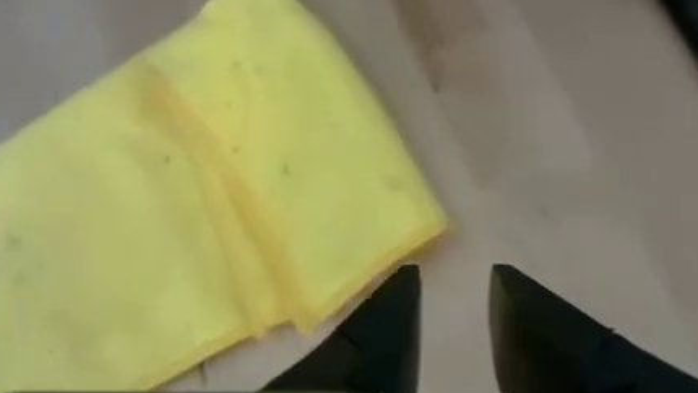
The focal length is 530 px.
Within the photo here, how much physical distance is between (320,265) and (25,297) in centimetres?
15.9

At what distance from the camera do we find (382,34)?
0.769 feet

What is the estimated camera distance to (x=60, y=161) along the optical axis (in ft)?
0.903

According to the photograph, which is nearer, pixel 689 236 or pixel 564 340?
pixel 564 340

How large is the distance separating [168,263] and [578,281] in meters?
0.176

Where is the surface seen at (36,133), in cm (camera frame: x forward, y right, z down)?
(28.1, -15.6, -3.1)

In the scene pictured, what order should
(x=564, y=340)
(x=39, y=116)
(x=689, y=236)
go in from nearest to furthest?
(x=564, y=340)
(x=689, y=236)
(x=39, y=116)

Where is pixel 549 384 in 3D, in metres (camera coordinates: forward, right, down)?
(0.067, 0.027, 0.025)

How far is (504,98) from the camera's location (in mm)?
211

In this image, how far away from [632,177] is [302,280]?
13.2 centimetres

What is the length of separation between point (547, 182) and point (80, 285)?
21.6 cm

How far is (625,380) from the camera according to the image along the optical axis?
5.7 centimetres

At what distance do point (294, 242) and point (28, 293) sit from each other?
14.7cm

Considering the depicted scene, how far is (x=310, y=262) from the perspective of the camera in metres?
0.205

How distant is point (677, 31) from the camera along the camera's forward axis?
0.643 ft

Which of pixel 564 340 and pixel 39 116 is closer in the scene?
pixel 564 340

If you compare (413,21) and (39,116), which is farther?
(39,116)

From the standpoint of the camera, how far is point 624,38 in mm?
201

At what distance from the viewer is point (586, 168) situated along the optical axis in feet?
0.641

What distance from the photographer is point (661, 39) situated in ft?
0.644

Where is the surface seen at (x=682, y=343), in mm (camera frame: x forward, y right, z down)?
(173, 118, 52)

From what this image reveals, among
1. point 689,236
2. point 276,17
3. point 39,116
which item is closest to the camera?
point 689,236

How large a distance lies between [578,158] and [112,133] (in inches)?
8.37
